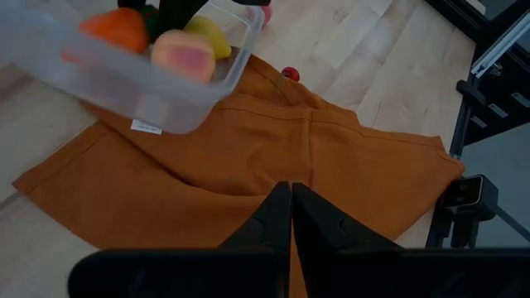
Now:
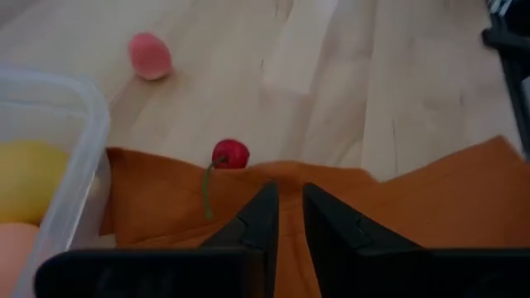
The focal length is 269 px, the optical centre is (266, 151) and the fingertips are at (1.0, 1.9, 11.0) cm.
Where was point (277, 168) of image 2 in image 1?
[311, 94]
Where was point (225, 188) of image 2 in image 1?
[287, 86]
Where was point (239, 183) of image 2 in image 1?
[294, 87]
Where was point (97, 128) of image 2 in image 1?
[256, 30]
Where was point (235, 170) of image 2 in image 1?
[293, 81]
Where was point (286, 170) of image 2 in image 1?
[315, 97]
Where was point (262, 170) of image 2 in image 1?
[304, 90]
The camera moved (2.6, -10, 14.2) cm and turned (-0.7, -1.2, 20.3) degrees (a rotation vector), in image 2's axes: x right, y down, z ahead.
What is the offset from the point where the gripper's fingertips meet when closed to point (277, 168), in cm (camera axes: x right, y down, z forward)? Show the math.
Same point in image 1: (311, 94)
Lens distortion: small
With the camera's turn undone = (311, 94) rotated by (0.7, 1.2, -20.3) degrees = (294, 77)
Parallax in y = 77 − 168 = -91 px
Pixels from centre = 77 − 151 = -74 px
Depth = (focal length × move down − pixels from centre × move ahead) / parallax = (269 × (-10) − (-74) × 14.2) / (-91) = (-2690 − (-1050.8)) / (-91) = -1639.2 / (-91) = 18.0 cm
Right of the camera = (x − centre x) × depth / focal length = (277 − 266) × 18.0 / 269 = 0.7 cm
Down from the camera = (y − centre y) × depth / focal length = (168 − 151) × 18.0 / 269 = 1.1 cm
From the fingertips = (right, down, depth) − fingertips = (0.7, 1.1, 18.0) − (1.0, 1.9, 11.0) = (-0.3, -0.8, 7.0) cm
Between the fingers? no
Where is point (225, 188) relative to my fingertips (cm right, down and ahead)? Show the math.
Same point in image 1: (287, 86)
Lens distortion: small
With the camera's turn undone = (287, 86) rotated by (0.7, 1.2, -20.3) degrees = (268, 78)
Parallax in y = 78 − 188 = -110 px
Pixels from centre = 78 − 151 = -73 px
Depth = (focal length × move down − pixels from centre × move ahead) / parallax = (269 × (-10) − (-73) × 14.2) / (-110) = (-2690 − (-1036.6)) / (-110) = -1653.4 / (-110) = 15.0 cm
Right of the camera = (x − centre x) × depth / focal length = (225 − 266) × 15.0 / 269 = -2.3 cm
Down from the camera = (y − centre y) × depth / focal length = (188 − 151) × 15.0 / 269 = 2.1 cm
From the fingertips = (right, down, depth) − fingertips = (-2.3, 2.1, 15.0) − (1.0, 1.9, 11.0) = (-3.3, 0.2, 4.0) cm
Between the fingers? no
